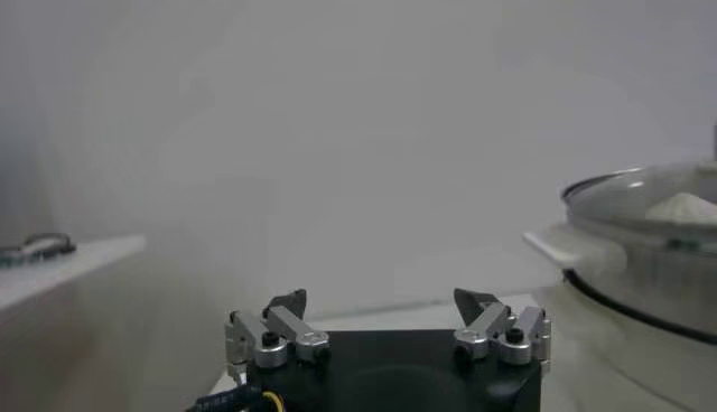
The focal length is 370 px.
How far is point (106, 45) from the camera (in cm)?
59.4
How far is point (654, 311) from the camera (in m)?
0.24
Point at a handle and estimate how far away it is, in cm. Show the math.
Location: (580, 252)
Edge pixels: (527, 232), (624, 269)
Span in pixels = sqrt((624 - 527)**2 + (269 - 232)**2) = 104 px
Actual span ~ 8.0 cm
Depth = focal length * actual span / span in pixels = 370 * 8.0 / 104 = 28.5 cm
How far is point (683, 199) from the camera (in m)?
0.35
